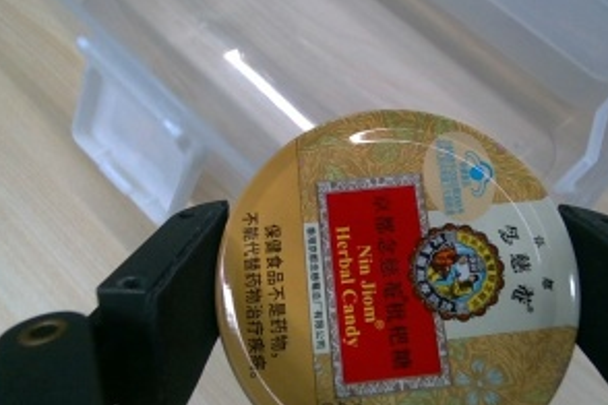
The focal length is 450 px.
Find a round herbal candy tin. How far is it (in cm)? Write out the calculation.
Location: (398, 310)
Edges: (220, 274), (575, 274)
Apparent size = 575 − 220 = 355 px
True size ≈ 6.3 cm
Depth = focal length × true size ÷ apparent size = 450 × 6.3 ÷ 355 = 8.0 cm
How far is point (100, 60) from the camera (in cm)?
17.3
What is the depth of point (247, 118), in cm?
28.2
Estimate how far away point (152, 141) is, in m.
0.197
